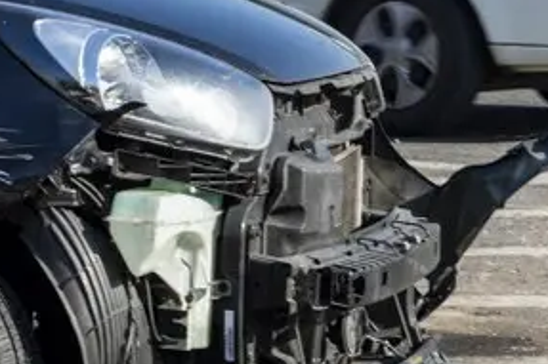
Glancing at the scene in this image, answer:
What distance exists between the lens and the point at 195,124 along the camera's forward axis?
28.7 ft

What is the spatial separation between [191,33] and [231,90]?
11.4 inches

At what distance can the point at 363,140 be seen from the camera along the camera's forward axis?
10366 millimetres

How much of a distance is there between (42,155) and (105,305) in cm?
35

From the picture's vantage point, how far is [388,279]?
9213 mm

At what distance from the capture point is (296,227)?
904 centimetres

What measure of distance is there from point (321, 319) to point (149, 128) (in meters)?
0.67

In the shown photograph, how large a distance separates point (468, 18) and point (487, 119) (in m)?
1.57

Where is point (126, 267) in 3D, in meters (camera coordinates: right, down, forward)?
(-0.31, 0.18, 8.64)

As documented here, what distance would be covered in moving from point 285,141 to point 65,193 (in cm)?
81

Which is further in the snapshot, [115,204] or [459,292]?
[459,292]

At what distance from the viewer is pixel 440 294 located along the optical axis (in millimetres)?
10892

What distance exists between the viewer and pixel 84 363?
851 centimetres

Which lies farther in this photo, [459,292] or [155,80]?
[459,292]

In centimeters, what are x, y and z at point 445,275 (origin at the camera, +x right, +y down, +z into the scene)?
(45, 25, 1083)

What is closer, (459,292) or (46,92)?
(46,92)

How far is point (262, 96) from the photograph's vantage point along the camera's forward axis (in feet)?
29.7

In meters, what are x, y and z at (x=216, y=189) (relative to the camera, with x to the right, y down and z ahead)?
(-0.12, 0.02, 8.79)

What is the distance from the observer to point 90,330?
8.51 metres

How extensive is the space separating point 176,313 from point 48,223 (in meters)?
0.40

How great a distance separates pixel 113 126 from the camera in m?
8.55
